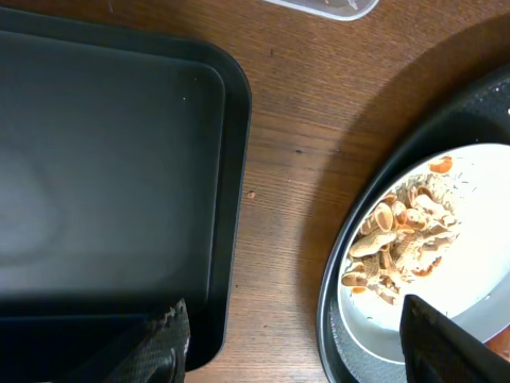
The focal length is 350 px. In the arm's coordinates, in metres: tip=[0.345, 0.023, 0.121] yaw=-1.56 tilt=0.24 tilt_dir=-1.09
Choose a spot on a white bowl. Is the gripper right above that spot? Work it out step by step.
White bowl: at (483, 283)
Where the gripper would land: (250, 174)
Gap right in the image ≈ 0.195 m
Gap up in the image ≈ -0.106 m
Image right, in the arm's axes = (cos(yaw), sin(yaw)) = (cos(-1.56), sin(-1.56)) = (0.011, -1.000)
Image up, in the arm's axes = (-sin(yaw), cos(yaw)) = (1.000, 0.011)
Move = gap right × image right + gap up × image up = 0.195 × (0.011, -1.000) + (-0.106) × (1.000, 0.011) = (-0.104, -0.196) m
New position = tip + move = (0.345, 0.023) + (-0.104, -0.196) = (0.241, -0.173) m
Distance to move = √((-0.104)² + (-0.196)²) = 0.222 m
Lined up (within 0.02 m)? 0.222 ≥ 0.02, so no
